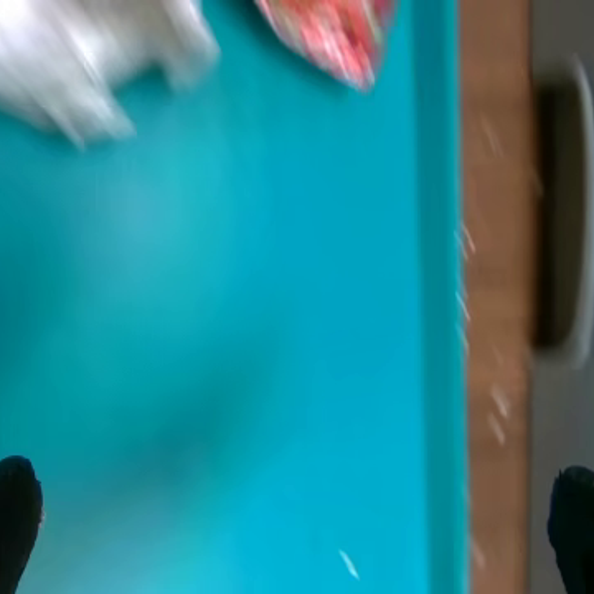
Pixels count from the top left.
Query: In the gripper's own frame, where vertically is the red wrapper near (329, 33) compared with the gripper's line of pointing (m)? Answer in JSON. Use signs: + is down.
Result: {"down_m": -0.073}
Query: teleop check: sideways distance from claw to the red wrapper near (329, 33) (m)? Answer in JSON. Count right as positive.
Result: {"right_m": 0.014}
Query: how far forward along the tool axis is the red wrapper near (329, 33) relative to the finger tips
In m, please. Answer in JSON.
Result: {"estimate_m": 0.173}
